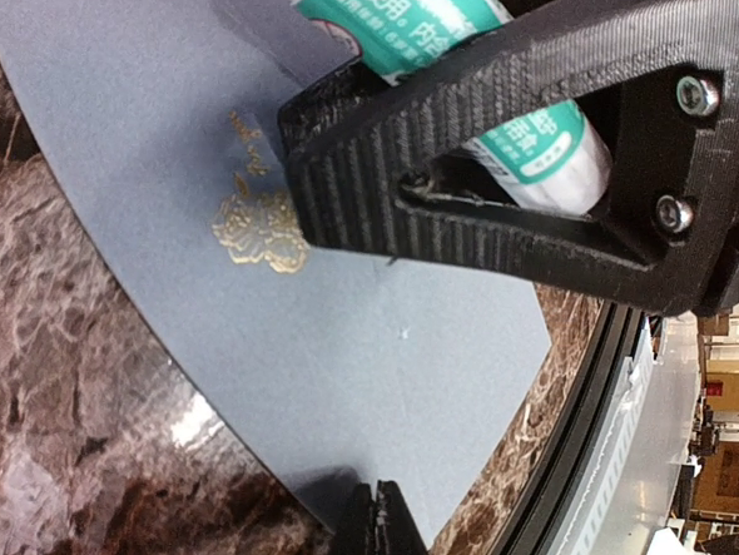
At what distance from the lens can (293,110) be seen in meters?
0.079

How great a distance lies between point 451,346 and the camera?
0.120 meters

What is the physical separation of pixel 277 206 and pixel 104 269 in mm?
37

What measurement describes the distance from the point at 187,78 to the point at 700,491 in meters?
5.787

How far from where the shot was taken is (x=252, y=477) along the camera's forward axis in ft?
0.257

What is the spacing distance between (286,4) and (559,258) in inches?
3.32

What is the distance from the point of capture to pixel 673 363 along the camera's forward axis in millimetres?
389

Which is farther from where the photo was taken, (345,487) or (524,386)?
(524,386)

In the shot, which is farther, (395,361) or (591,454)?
(591,454)

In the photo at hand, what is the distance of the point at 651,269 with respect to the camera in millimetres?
65

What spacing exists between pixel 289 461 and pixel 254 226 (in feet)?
0.161

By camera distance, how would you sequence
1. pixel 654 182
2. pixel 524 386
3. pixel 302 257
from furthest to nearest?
pixel 524 386 → pixel 302 257 → pixel 654 182

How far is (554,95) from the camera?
5.0cm

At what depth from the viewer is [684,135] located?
2.03 inches

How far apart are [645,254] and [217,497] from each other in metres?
0.092

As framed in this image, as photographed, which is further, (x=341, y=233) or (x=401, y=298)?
(x=401, y=298)

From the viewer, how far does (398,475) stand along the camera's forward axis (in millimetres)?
105

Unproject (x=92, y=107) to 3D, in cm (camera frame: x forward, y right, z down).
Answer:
(6.0, -4.8, -2.9)

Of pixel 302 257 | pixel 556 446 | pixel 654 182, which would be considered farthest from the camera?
pixel 556 446

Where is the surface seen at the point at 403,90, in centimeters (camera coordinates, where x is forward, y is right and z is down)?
(5.3, 0.5, -2.4)

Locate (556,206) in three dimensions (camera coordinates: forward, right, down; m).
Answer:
(0.074, 0.035, -0.013)

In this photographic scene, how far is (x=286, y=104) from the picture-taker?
0.080m

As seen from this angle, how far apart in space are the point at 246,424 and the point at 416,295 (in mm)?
55
